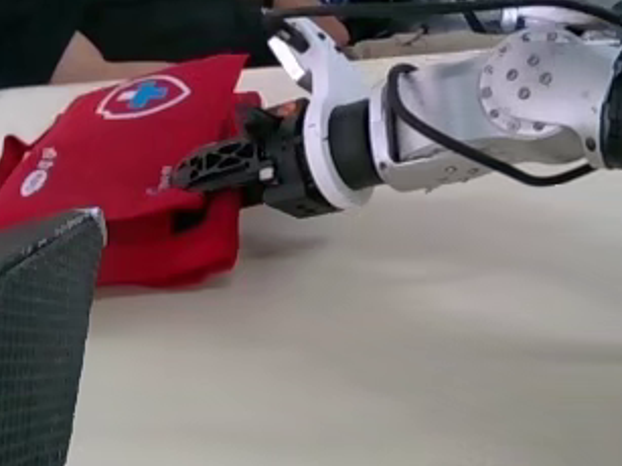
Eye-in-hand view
<question>Distance of the pouch near [126, 173] from the lens?
A: 69.9 centimeters B: 46.6 centimeters C: 31.1 centimeters</question>
<answer>B</answer>
<question>What's nearer the camera in this picture, the spot at [57, 25] or the spot at [446, 446]?
A: the spot at [446, 446] B: the spot at [57, 25]</question>
<answer>A</answer>
<question>In this picture, how far from the camera is the spot at [432, 144]?
A: 18.2 centimeters B: 37.3 centimeters C: 8.9 centimeters D: 4.3 centimeters</question>
<answer>B</answer>
<question>Tell me how far into the scene the spot at [274, 173] sits, measured from the camera.
A: 42.3 centimeters B: 25.2 centimeters</question>
<answer>A</answer>
